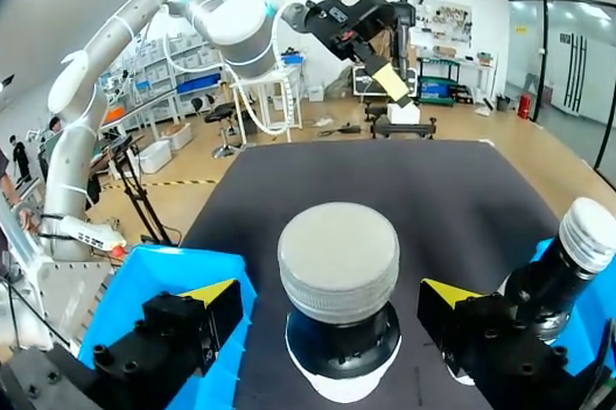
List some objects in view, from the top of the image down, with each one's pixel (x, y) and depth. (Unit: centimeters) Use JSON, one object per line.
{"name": "white storage bin", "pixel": [205, 56], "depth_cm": 310.8}
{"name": "blue plastic bin", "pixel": [292, 58], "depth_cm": 265.3}
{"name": "blue plastic bin", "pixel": [211, 79], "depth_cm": 324.5}
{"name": "white storage bin", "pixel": [315, 93], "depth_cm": 372.9}
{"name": "red fire extinguisher", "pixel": [524, 105], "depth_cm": 312.0}
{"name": "black stool", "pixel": [222, 112], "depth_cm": 215.4}
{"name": "white storage bin", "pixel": [183, 135], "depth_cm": 254.3}
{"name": "white storage bin", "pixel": [158, 154], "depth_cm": 209.9}

